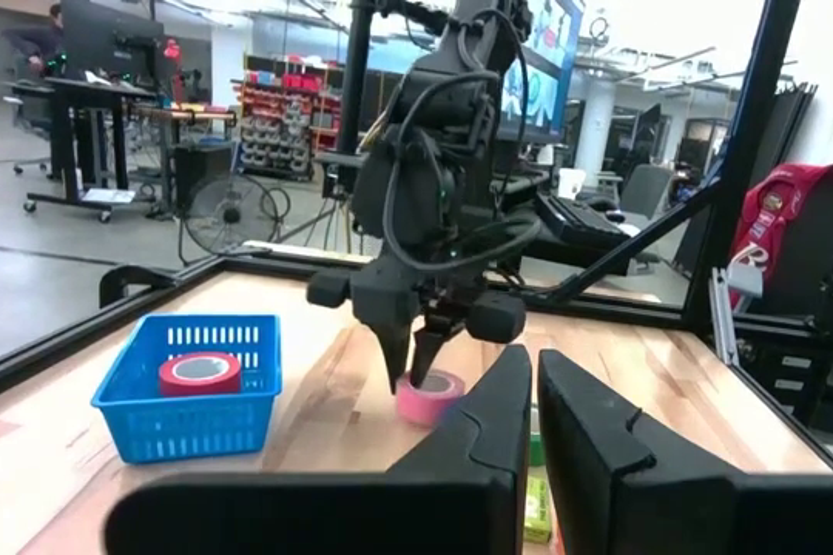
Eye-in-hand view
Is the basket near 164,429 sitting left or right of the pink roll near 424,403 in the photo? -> left
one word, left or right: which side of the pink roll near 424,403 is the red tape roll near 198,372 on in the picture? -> left
